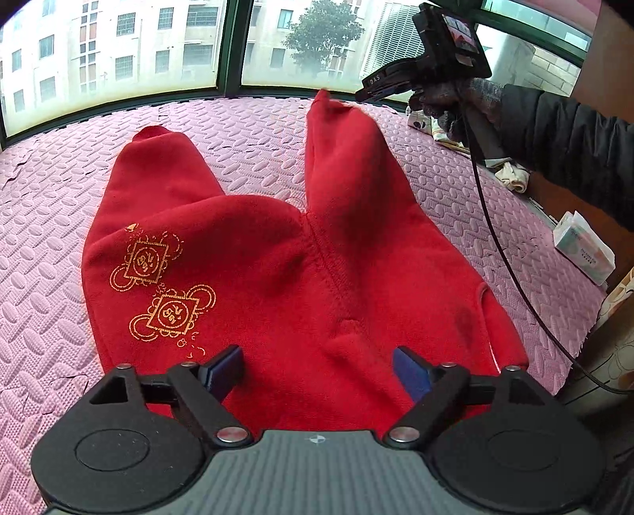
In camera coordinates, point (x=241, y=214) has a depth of 7.6 inches.
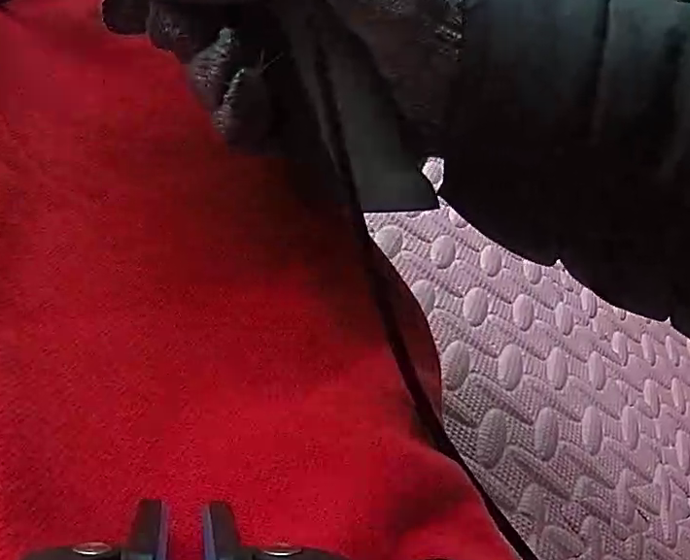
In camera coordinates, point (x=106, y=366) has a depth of 7.0 inches.
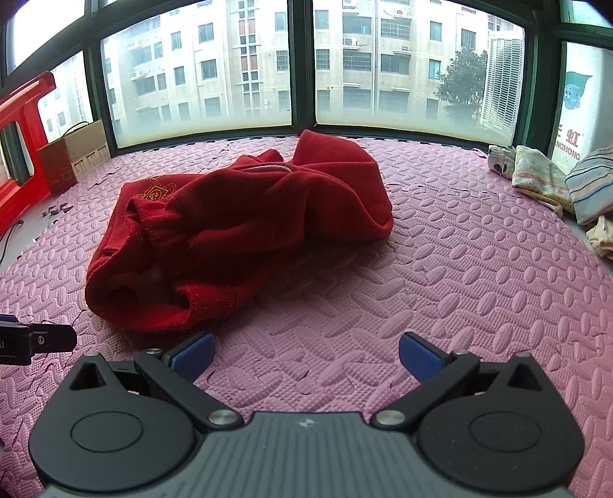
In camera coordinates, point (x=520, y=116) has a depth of 20.7 inches.
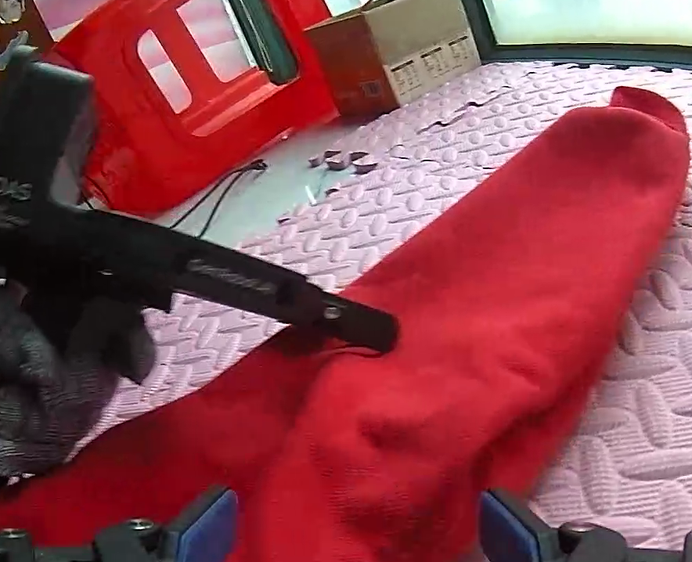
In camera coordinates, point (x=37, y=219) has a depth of 7.4 inches.
